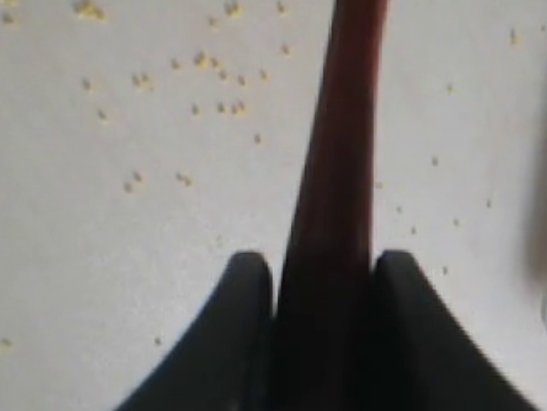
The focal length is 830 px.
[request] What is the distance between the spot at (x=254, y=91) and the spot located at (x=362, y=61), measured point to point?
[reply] 103 mm
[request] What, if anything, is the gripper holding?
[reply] A dark reddish-brown stick or handle
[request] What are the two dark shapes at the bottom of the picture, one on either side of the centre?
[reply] The gripper's black fingers
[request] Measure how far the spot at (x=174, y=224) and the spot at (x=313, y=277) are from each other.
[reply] 117 mm
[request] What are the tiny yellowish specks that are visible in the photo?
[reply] They appear to be small crumbs or granules scattered over a pale surface.
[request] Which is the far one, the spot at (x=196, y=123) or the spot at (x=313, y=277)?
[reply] the spot at (x=196, y=123)
